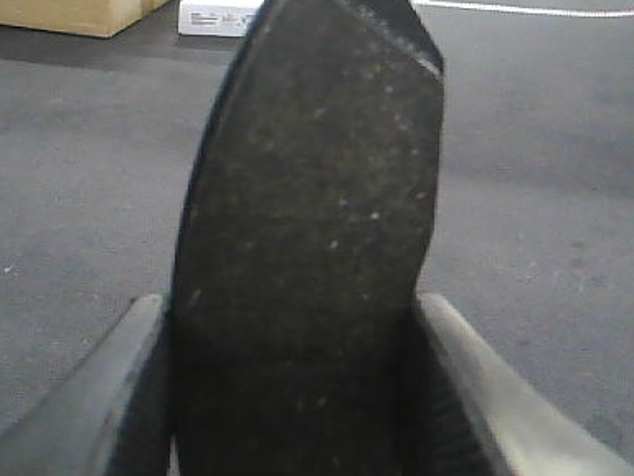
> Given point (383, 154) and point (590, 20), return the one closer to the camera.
point (383, 154)
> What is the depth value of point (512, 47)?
roughly 113.2 centimeters
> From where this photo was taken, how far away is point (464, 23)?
roughly 121.8 centimeters
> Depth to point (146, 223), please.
roughly 68.1 centimeters
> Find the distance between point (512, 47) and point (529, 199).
roughly 45.1 centimeters
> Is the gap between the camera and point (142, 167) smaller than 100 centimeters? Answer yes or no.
yes
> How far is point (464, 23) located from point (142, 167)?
roughly 64.8 centimeters
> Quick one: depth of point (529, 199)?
roughly 75.3 centimeters
